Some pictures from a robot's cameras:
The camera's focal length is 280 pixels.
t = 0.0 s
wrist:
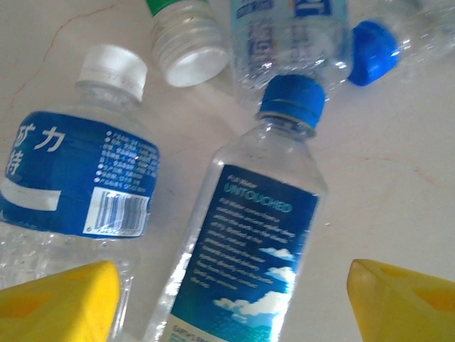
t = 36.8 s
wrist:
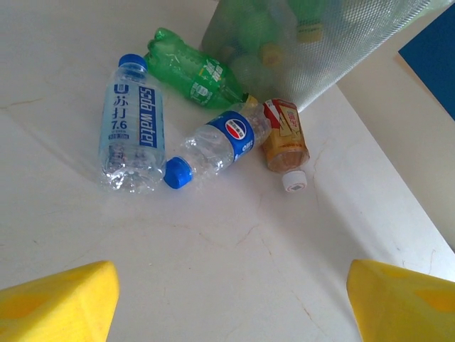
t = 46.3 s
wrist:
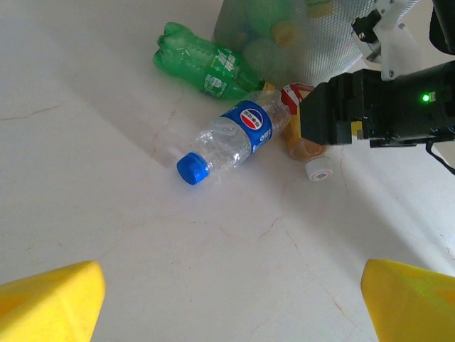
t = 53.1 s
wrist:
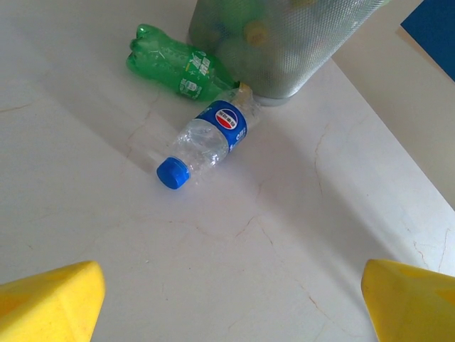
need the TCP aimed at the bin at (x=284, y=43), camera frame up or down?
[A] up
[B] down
[A]
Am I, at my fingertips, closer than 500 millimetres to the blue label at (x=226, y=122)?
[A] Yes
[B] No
[A]
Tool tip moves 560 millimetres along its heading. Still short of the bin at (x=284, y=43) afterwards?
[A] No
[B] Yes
[A]
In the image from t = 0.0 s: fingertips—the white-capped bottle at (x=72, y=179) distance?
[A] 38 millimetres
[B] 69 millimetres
[B]
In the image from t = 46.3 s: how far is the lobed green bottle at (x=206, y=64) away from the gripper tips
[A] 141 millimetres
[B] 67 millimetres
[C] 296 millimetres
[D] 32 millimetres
[C]
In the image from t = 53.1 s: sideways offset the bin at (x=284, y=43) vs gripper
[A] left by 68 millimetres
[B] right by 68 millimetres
[B]
